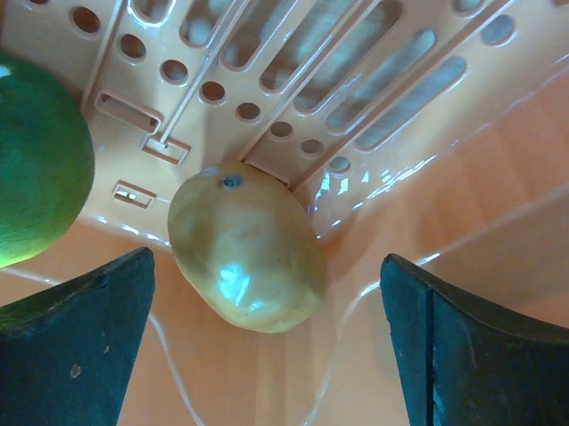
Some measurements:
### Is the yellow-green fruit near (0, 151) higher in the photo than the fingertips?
yes

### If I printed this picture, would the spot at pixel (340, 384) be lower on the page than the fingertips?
yes

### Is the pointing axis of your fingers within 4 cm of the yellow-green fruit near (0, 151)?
no

